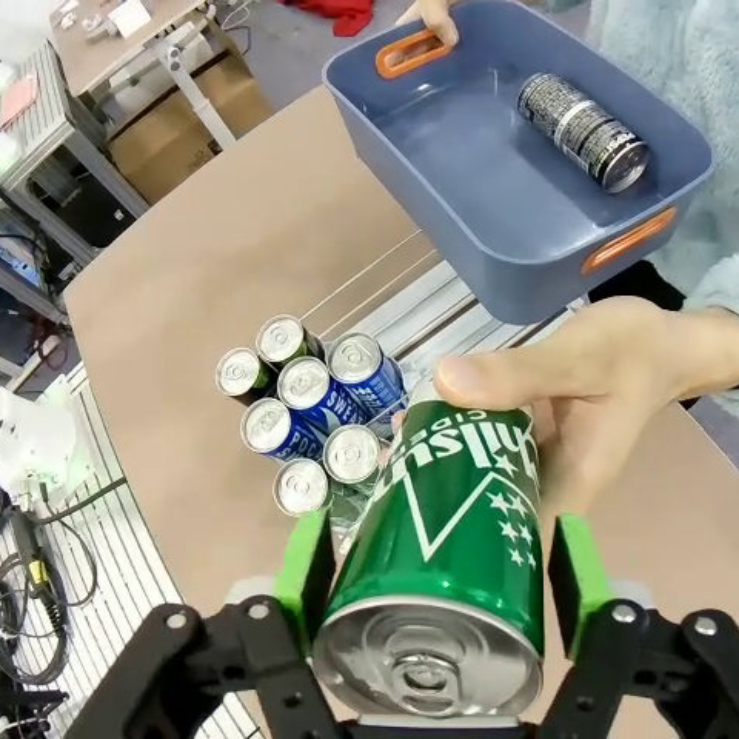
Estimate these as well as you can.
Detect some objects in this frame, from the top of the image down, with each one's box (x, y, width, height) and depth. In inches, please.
cardboard box: [109, 55, 164, 150]; 65.9 in
black can: [517, 74, 133, 120]; 15.0 in
silver can: [256, 314, 67, 52]; 21.3 in
blue can: [328, 333, 78, 90]; 19.7 in
silver can: [216, 348, 60, 57]; 21.1 in
blue can: [277, 357, 91, 77]; 19.6 in
blue can: [240, 399, 86, 61]; 19.4 in
silver can: [323, 425, 60, 71]; 18.6 in
silver can: [274, 459, 57, 58]; 18.4 in

